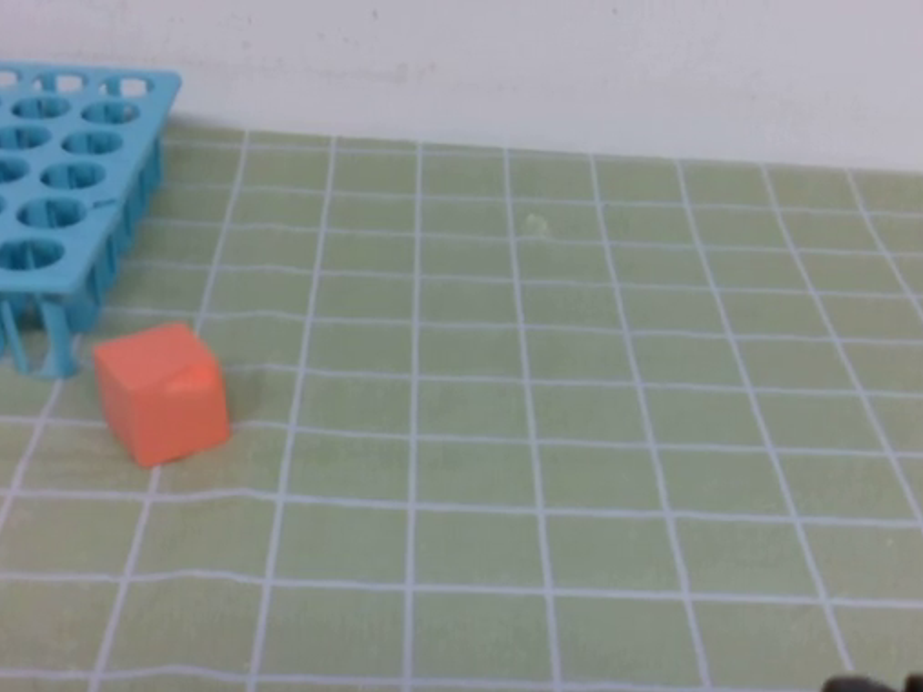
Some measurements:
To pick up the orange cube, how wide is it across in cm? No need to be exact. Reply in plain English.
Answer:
Probably around 5 centimeters.
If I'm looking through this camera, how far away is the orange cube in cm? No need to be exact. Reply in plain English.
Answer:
Looks like 39 centimeters.
